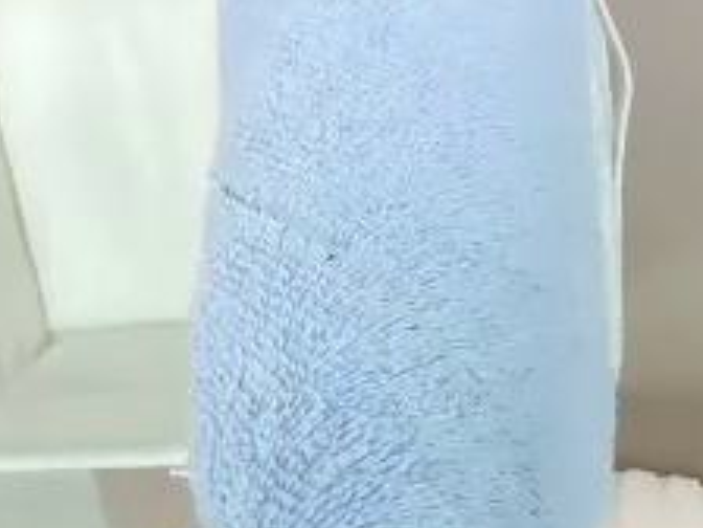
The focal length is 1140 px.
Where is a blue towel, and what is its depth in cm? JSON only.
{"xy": [403, 369], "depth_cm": 11.7}
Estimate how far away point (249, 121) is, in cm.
13.3
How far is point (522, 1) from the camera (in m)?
0.131
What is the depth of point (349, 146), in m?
0.126
